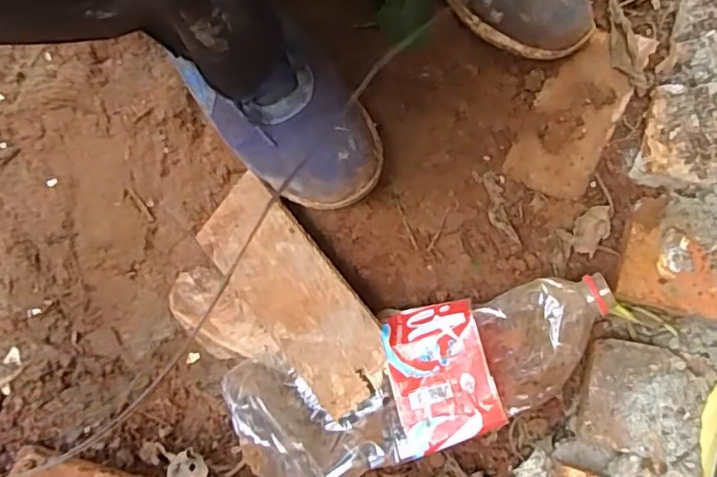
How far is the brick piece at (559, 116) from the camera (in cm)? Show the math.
Endpoints: (607, 34), (530, 190)
Real span ≈ 15.4 cm
Apparent span = sqrt((607 - 530)^2 + (190 - 34)^2) = 174 px
Focal length ≈ 600 px
Depth = focal length * real span / apparent span = 600 * 15.4 / 174 = 53.1 cm
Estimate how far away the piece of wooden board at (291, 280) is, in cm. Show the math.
Endpoints: (200, 229), (373, 393)
Real span ≈ 18.7 cm
Apparent span = sqrt((373 - 200)^2 + (393 - 229)^2) = 238 px
Depth = focal length * real span / apparent span = 600 * 18.7 / 238 = 47.1 cm
